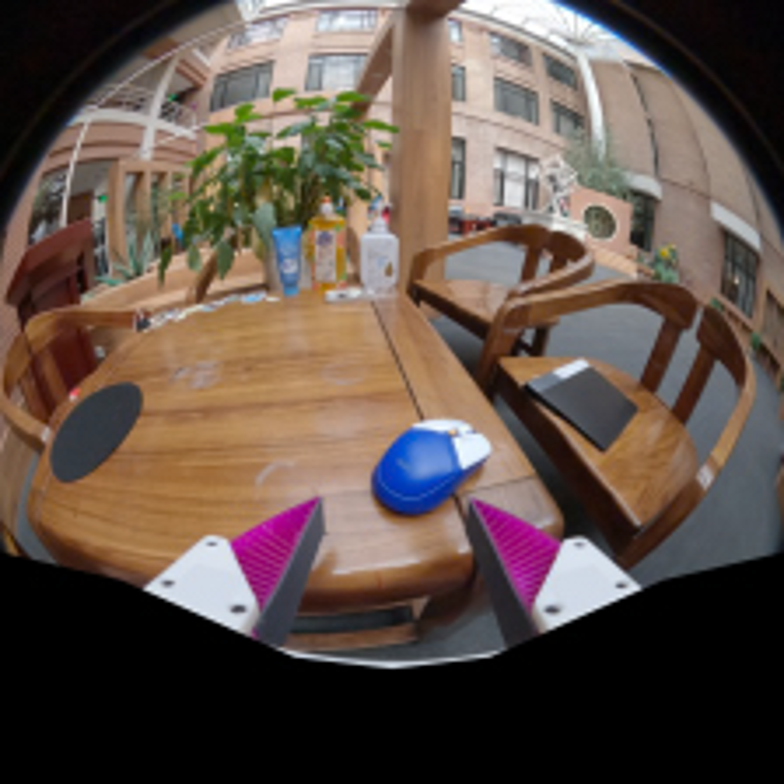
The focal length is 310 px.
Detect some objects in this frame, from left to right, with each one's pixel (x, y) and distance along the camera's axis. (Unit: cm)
blue tube: [288, 239]; 59.0 cm
yellow liquid bottle: [327, 232]; 58.2 cm
white bottle: [379, 250]; 62.8 cm
blue and white mouse: [428, 463]; 22.3 cm
wooden chair: [477, 306]; 104.6 cm
black notebook: [579, 393]; 61.9 cm

